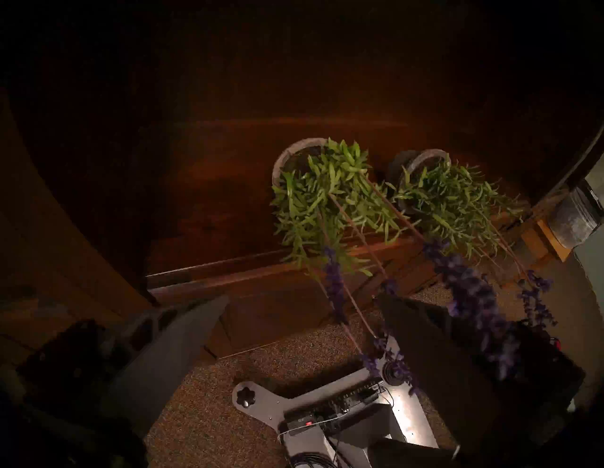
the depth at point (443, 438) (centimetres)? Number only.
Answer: 77.4
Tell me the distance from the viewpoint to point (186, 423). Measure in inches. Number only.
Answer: 26.6
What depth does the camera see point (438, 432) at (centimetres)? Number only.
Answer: 78.6
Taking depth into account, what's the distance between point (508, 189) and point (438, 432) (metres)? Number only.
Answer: 1.011
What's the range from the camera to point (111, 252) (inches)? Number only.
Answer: 6.3
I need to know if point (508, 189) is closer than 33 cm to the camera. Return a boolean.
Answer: False
